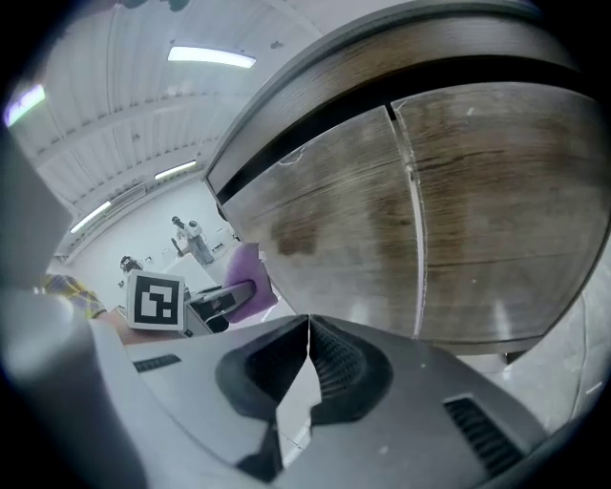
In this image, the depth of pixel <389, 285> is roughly 22.3 cm.
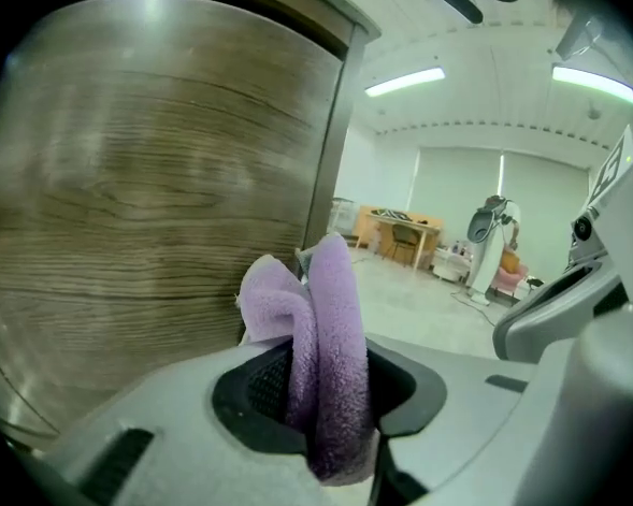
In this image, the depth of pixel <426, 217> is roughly 282.4 cm.
